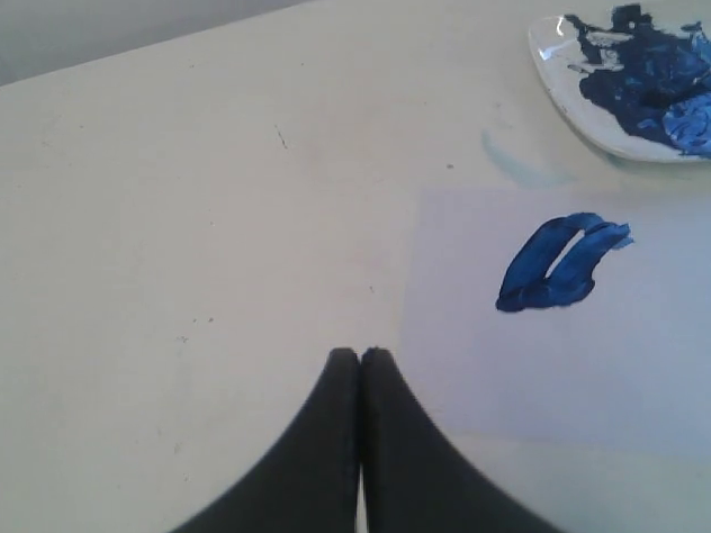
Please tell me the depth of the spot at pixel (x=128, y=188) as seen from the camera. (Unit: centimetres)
52.3 centimetres
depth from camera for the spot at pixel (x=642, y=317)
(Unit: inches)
14.7 inches
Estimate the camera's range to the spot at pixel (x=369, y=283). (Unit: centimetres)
42.0 centimetres
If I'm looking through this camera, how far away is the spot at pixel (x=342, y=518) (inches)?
2.5 inches
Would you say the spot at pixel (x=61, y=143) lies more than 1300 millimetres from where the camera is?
No
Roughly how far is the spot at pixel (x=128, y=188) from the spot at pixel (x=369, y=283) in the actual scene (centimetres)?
26.2 centimetres
